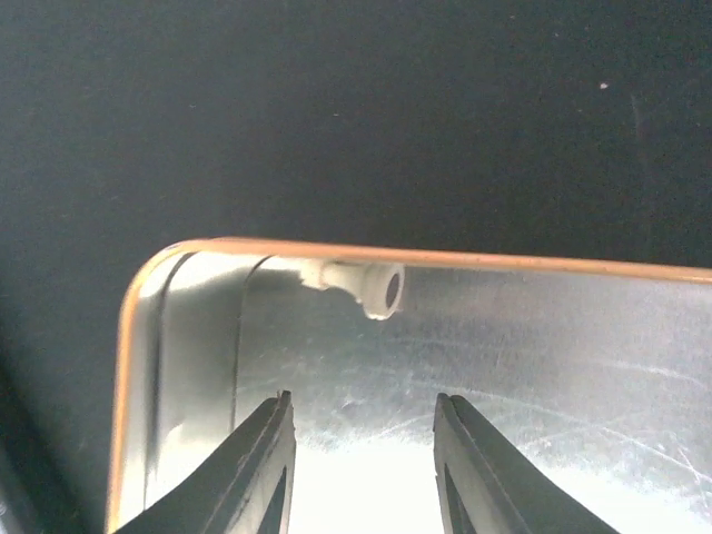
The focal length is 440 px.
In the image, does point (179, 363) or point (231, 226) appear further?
point (231, 226)

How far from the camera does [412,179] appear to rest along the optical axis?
134 millimetres

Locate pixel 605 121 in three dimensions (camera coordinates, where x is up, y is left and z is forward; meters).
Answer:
(0.041, -0.071, 0.120)

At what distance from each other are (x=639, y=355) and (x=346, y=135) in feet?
0.35

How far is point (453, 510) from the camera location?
0.263 ft

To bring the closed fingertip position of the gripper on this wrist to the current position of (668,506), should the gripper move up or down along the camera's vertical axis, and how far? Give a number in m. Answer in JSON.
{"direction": "down", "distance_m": 0.030}

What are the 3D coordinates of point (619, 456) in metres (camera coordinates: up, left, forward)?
(-0.051, -0.073, 0.117)

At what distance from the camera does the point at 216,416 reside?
5.31 inches

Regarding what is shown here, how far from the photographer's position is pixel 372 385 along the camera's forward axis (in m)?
0.14

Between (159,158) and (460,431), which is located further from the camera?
(159,158)

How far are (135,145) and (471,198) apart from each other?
12.3 centimetres

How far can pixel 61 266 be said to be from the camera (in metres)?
0.17

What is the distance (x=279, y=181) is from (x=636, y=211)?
10.6 centimetres

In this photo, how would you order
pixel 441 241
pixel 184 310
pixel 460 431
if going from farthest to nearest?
pixel 441 241 > pixel 184 310 > pixel 460 431

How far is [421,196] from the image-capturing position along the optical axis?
0.436 ft

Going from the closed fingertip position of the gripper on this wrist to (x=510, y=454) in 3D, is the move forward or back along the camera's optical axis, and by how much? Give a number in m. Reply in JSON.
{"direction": "back", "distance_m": 0.031}

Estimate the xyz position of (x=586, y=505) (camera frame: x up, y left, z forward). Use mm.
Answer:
(-66, -65, 119)

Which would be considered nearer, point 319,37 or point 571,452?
point 571,452

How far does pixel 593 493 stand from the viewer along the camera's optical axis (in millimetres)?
119

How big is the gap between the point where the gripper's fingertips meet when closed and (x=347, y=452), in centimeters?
4.9

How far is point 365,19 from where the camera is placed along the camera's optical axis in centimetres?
13.8

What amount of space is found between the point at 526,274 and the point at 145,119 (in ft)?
0.47

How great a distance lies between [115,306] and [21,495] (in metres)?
0.08

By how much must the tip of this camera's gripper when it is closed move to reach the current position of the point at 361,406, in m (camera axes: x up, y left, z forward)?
(-0.010, 0.000, 0.041)

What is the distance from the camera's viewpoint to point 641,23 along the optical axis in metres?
0.12

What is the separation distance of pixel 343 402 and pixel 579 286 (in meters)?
0.08

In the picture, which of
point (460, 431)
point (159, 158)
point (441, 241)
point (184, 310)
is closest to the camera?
point (460, 431)
